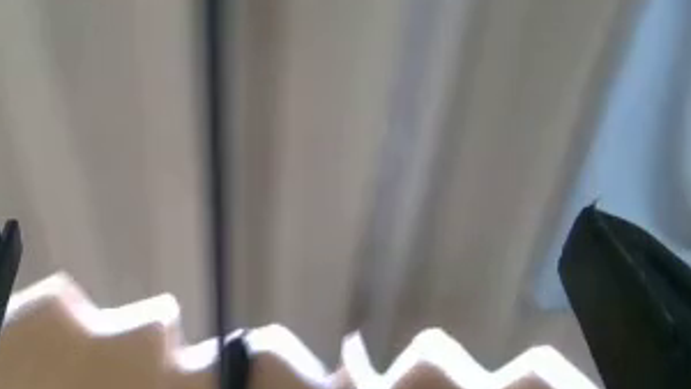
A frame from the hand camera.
The spot at x=109, y=171 has a depth from the camera of 39.7 inches.
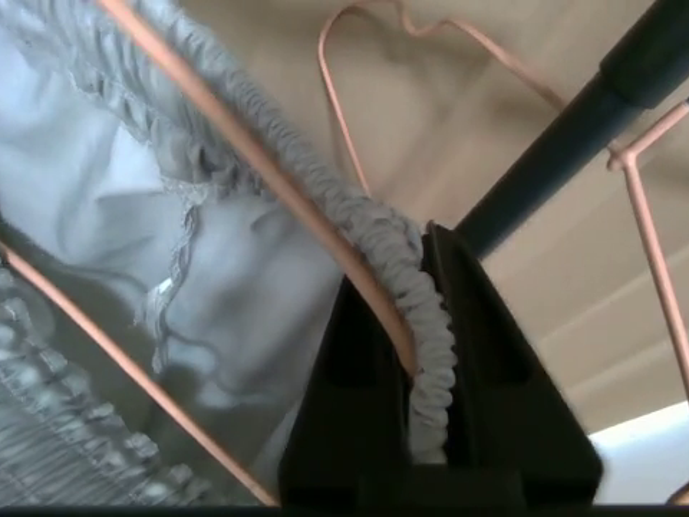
The spot at x=590, y=190 has a depth from the camera of 19.7 inches.
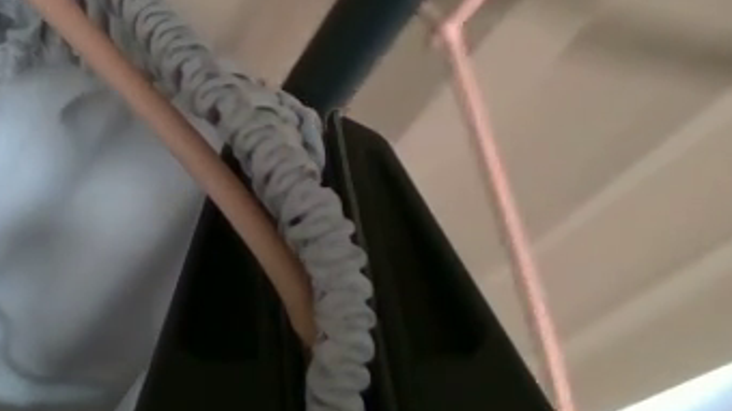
The spot at x=586, y=300 has a depth from the camera of 31.5 inches.
